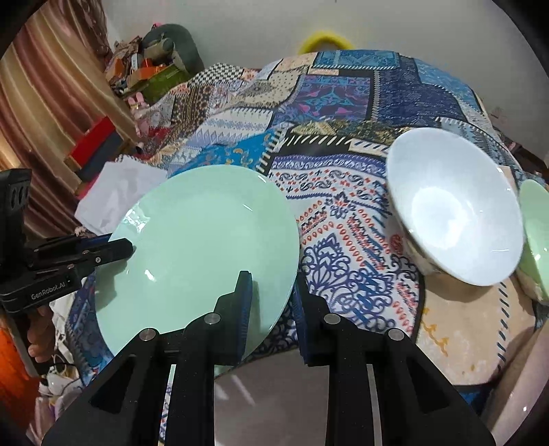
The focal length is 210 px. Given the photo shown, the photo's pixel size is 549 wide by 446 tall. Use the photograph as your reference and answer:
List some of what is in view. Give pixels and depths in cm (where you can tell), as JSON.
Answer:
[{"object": "crumpled white cloth", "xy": [117, 196], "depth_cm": 54.6}, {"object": "white bowl", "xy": [453, 209]}, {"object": "pale green dish", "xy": [535, 219]}, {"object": "mint-green plate", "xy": [206, 233], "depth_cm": 16.9}]

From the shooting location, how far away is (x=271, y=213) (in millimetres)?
151

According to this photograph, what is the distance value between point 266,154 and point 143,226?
0.538 feet

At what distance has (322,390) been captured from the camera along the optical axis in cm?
9.7

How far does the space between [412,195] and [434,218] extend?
3.0 cm

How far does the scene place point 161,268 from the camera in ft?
0.536

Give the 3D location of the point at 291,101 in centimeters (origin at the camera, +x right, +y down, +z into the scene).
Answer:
(5.3, -29.4, 42.8)

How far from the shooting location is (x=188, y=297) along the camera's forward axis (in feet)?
0.469

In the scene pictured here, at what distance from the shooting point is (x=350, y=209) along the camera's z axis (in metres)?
0.168

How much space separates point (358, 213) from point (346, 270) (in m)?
0.051

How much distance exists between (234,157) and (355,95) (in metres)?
0.364

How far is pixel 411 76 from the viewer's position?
33.3 centimetres

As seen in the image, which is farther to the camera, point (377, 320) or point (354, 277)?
point (354, 277)

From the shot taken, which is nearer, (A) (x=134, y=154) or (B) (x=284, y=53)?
(A) (x=134, y=154)

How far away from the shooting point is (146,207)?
0.637 feet

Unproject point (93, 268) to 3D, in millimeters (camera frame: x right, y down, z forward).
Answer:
(-147, 34, 132)

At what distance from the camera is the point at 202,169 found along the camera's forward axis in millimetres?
194
